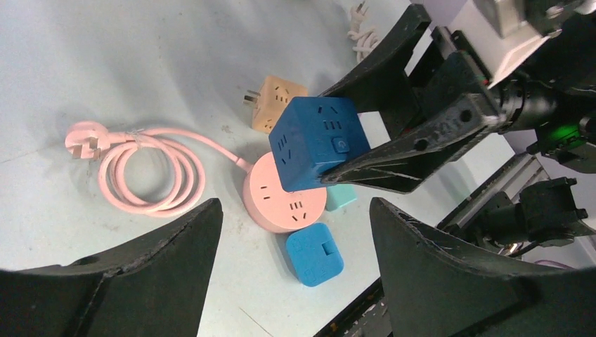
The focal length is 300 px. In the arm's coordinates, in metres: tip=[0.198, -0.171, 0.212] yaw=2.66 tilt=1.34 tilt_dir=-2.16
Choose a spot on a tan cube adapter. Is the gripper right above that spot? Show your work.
Tan cube adapter: pixel (280, 90)
Going straight down, the gripper lands at: (215, 260)
Gap right in the picture ≈ 0.046 m
Gap up in the picture ≈ 0.199 m
Picture right, in the arm's axes = (cos(yaw), sin(yaw)) = (cos(2.66), sin(2.66)) = (-0.886, 0.463)
Picture up, in the arm's axes = (-sin(yaw), cos(yaw)) = (-0.463, -0.886)
Move = gap right × picture right + gap up × picture up = 0.046 × (-0.886, 0.463) + 0.199 × (-0.463, -0.886) = (-0.133, -0.155) m
Target = tip + move = (0.198, -0.171) + (-0.133, -0.155) = (0.065, -0.326) m
Distance to move = √((-0.133)² + (-0.155)²) = 0.204 m
Lined up (within 0.02 m)? 0.204 ≥ 0.02, so no
